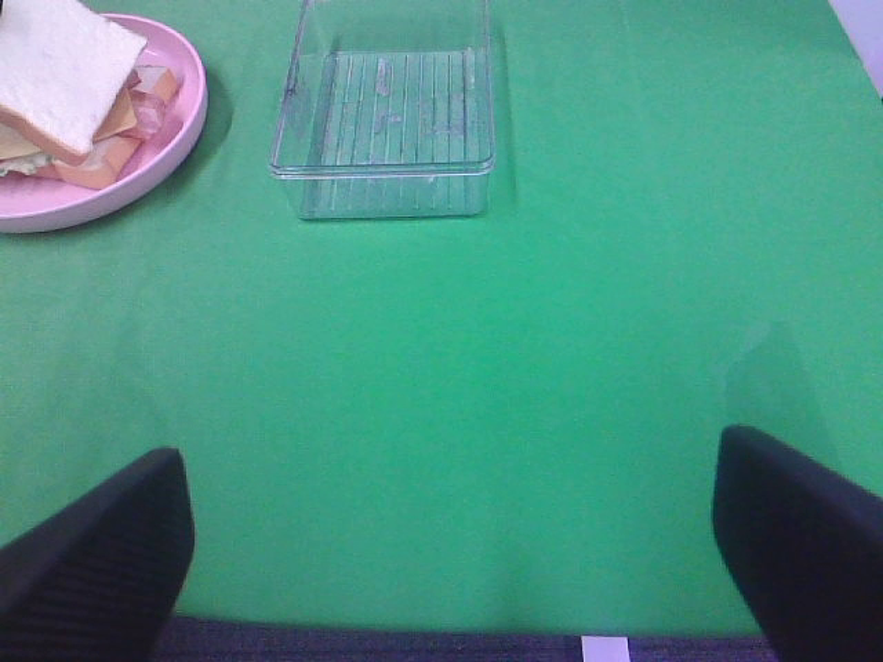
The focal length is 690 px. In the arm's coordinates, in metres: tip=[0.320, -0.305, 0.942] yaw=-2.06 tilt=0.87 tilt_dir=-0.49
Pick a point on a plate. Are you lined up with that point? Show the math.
Plate: at (35, 206)
Where the gripper would land if lowered vertically: (425, 608)
Gap right in the picture ~ -0.252 m
Gap up in the picture ~ 0.241 m
Picture right, in the arm's axes = (cos(yaw), sin(yaw)) = (cos(-2.06), sin(-2.06)) = (-0.470, -0.883)
Picture up, in the arm's axes = (-sin(yaw), cos(yaw)) = (0.883, -0.470)
Move = gap right * picture right + gap up * picture up = -0.252 * (-0.470, -0.883) + 0.241 * (0.883, -0.470) = (0.331, 0.109) m
Goal = tip + move = (0.320, -0.305) + (0.331, 0.109) = (0.651, -0.196) m
Distance to move = sqrt(0.331**2 + 0.109**2) = 0.348 m
Lined up (within 0.02 m)? 0.348 >= 0.02, so no
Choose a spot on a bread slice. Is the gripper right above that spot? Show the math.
Bread slice: at (69, 58)
Where the gripper would land if lowered vertically: (425, 608)
Gap right in the picture ~ -0.230 m
Gap up in the picture ~ 0.321 m
Picture right, in the arm's axes = (cos(yaw), sin(yaw)) = (cos(-2.06), sin(-2.06)) = (-0.470, -0.883)
Picture up, in the arm's axes = (-sin(yaw), cos(yaw)) = (0.883, -0.470)
Move = gap right * picture right + gap up * picture up = -0.230 * (-0.470, -0.883) + 0.321 * (0.883, -0.470) = (0.392, 0.052) m
Goal = tip + move = (0.320, -0.305) + (0.392, 0.052) = (0.712, -0.253) m
Distance to move = sqrt(0.392**2 + 0.052**2) = 0.395 m
Lined up (within 0.02 m)? 0.395 >= 0.02, so no
